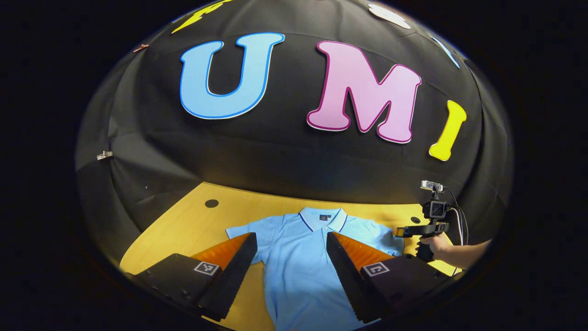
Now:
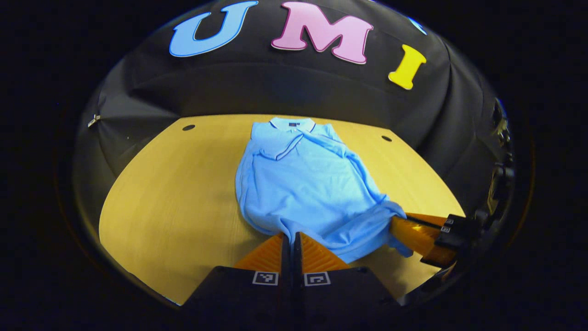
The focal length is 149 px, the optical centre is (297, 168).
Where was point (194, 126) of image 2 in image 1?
[217, 202]
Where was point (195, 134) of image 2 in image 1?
[219, 214]
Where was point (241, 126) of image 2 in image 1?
[269, 212]
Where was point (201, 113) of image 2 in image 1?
[226, 184]
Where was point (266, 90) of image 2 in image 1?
[297, 176]
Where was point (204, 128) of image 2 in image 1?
[228, 208]
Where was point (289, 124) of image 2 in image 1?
[320, 217]
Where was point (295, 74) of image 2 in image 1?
[332, 162]
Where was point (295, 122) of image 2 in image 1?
[326, 214]
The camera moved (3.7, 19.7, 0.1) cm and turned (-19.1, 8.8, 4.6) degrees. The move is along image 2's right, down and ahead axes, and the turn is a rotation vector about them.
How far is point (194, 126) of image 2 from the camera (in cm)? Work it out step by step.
In image 1: (217, 202)
Lens distortion: too large to triangulate
Depth by eye ~ 45.0 cm
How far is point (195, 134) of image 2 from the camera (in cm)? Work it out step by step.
In image 1: (219, 214)
Lens distortion: too large to triangulate
Depth by eye ~ 40.2 cm
